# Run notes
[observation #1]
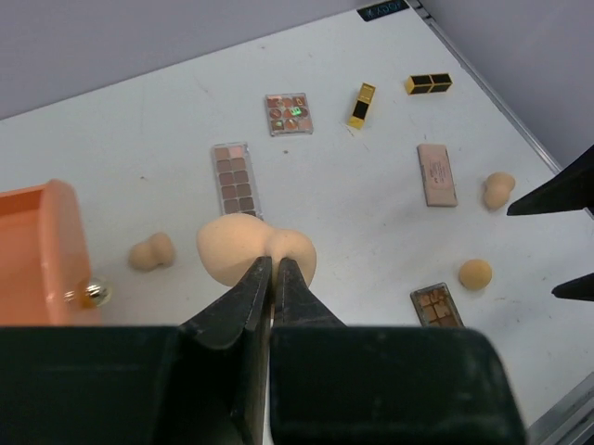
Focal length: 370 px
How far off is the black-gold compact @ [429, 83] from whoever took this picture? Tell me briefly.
Close to 60.9 centimeters.

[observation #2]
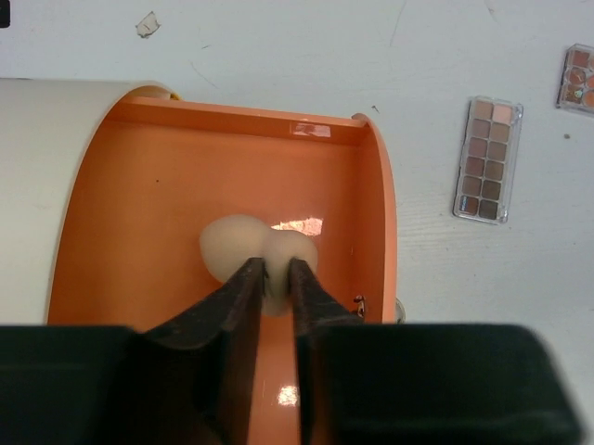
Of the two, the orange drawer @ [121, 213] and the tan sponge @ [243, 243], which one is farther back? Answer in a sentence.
That would be the orange drawer.

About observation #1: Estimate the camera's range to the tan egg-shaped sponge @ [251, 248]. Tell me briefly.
14.9 centimeters or so.

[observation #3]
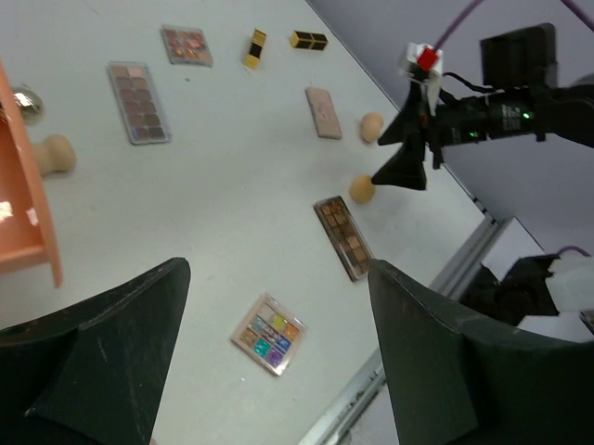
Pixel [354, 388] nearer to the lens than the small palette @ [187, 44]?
yes

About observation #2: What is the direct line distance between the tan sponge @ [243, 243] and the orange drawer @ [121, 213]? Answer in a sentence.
I'd say 7.9 centimeters.

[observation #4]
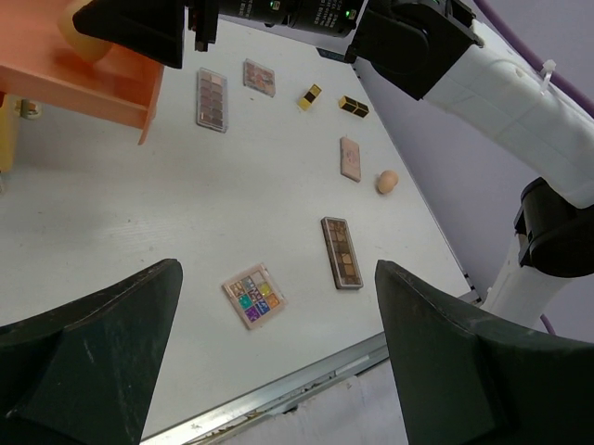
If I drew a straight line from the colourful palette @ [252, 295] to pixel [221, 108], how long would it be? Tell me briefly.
Around 33.7 centimeters, point to point.

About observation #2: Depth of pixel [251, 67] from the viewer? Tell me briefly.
Estimated at 39.4 centimeters.

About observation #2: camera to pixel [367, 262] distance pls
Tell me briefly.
15.9 centimeters from the camera.

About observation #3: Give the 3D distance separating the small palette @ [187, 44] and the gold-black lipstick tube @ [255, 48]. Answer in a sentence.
That's roughly 11.4 centimeters.

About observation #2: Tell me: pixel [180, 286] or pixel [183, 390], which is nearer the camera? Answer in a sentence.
I'd say pixel [183, 390].

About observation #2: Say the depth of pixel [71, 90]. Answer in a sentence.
It's about 15.8 centimeters away.

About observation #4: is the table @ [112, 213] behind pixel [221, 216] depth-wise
no

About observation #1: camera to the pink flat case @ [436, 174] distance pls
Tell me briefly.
Estimated at 56.1 centimeters.

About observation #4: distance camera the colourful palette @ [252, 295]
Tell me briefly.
About 50.0 centimeters.

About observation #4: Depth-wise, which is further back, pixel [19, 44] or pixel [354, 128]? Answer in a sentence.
Pixel [354, 128] is deeper.

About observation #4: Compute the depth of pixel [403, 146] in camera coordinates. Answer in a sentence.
I'd say 96.5 centimeters.

